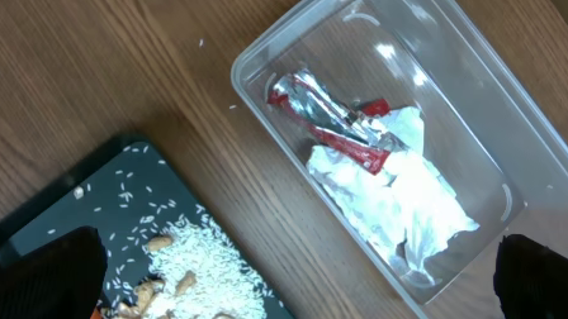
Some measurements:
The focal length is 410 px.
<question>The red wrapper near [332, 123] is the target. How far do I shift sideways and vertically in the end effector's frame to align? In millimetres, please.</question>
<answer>To line the gripper up with the red wrapper near [332, 123] in its own frame, it should move 27 mm to the right and 105 mm down.</answer>
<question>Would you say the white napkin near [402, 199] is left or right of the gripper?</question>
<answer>I'd say right.</answer>
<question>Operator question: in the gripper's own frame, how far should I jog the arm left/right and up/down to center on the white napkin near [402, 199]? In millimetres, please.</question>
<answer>Move 97 mm to the right and 188 mm down.</answer>
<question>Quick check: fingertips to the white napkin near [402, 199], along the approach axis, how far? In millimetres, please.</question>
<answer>Something like 251 mm.</answer>
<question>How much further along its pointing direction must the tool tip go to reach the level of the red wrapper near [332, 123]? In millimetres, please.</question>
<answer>Looks like 254 mm.</answer>
